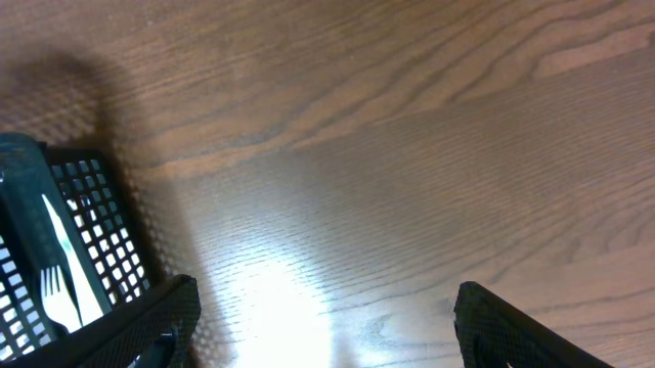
(1) What left-right and up-down translation of the end effector aligns it with the white fork seen at <59, 308>, leaving depth alone? Answer in a sentence.
Solution: Lining up the fingers on the white fork seen at <59, 308> means moving them 24 centimeters left and 16 centimeters down.
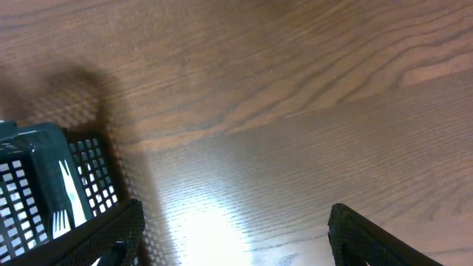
(2) What left-right and up-down translation of the end effector aligns it with the white fork seen at <61, 226>, leaving depth alone? Answer in a sentence.
Solution: Lining up the fingers on the white fork seen at <61, 226> means moving them 23 centimeters left and 17 centimeters down.
